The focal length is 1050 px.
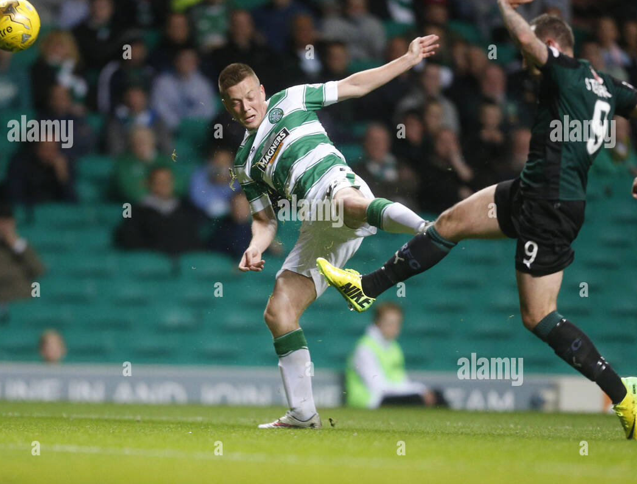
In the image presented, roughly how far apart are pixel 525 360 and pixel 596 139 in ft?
17.0

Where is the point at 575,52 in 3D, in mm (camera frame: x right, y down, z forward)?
(2851, -2107, 11727)

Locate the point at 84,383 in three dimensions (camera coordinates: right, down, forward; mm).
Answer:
(-2218, 1345, 10003)

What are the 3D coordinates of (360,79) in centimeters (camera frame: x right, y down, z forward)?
(25, -98, 637)

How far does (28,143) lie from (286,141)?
583cm

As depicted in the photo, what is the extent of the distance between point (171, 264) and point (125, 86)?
2.08 meters

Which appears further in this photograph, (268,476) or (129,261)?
(129,261)

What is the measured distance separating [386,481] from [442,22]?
8840 millimetres

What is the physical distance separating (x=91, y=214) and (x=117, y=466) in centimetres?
745

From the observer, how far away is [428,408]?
9.68 metres

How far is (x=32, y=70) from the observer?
11628mm

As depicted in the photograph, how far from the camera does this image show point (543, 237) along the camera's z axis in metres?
5.51

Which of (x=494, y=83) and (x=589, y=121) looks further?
(x=494, y=83)

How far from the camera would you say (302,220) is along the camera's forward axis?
639 cm

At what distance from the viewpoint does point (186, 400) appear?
32.8ft

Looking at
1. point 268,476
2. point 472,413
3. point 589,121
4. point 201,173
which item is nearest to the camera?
point 268,476

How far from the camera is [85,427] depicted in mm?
5888

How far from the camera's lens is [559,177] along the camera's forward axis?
5.51 meters

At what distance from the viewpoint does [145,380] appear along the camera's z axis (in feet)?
32.9

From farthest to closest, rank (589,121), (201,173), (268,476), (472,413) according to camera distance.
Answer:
(201,173) > (472,413) > (589,121) > (268,476)

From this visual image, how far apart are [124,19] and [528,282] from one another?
775 centimetres

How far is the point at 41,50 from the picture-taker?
11800mm

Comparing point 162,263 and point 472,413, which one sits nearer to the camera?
point 472,413
